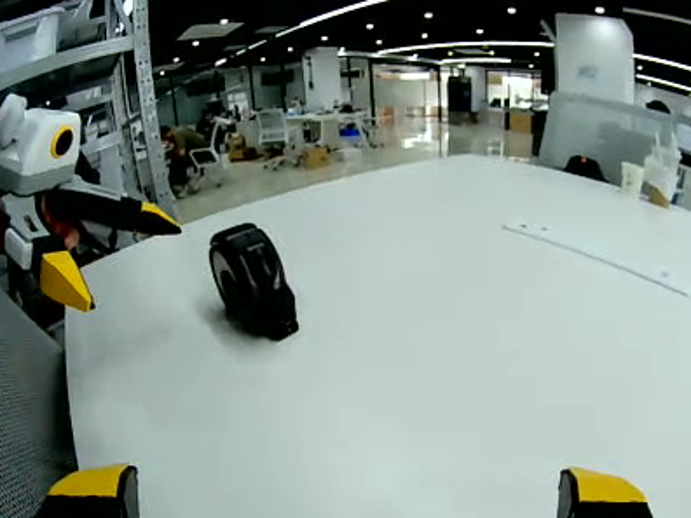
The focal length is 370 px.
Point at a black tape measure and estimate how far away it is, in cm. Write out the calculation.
Location: (248, 272)
Edge pixels: (230, 227), (275, 339)
Size in pixels = √((275 − 230)² + (339 − 227)²) = 121 px
Real size ≈ 10.4 cm
Distance from the camera = focal length × real size / size in pixels = 370 × 10.4 / 121 = 31.8 cm
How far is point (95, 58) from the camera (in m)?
0.696
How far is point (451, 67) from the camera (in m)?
4.747
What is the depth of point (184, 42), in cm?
438.5
